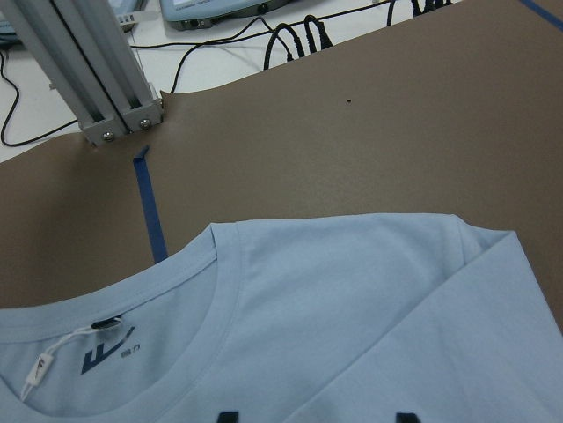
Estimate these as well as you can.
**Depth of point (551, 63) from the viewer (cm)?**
34.9 cm, roughly.

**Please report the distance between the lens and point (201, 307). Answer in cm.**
Depth: 26.3 cm.

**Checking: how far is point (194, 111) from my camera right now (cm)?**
It's roughly 37.2 cm from the lens.

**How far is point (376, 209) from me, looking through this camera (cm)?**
Estimated at 28.8 cm.

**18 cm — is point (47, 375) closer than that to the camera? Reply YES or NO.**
NO

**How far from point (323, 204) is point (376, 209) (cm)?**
That's roughly 3.8 cm.

